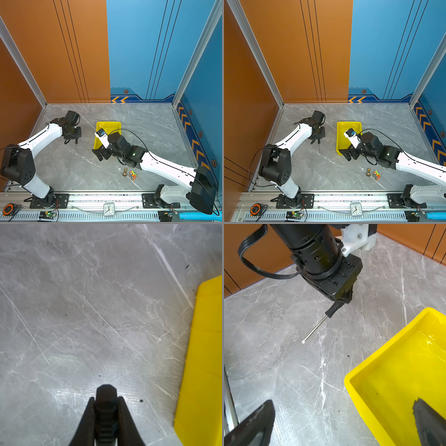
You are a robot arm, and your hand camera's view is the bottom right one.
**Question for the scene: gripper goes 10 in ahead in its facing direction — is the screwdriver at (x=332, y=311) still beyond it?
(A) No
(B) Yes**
A

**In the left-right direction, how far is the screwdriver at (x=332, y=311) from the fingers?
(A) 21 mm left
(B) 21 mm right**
A

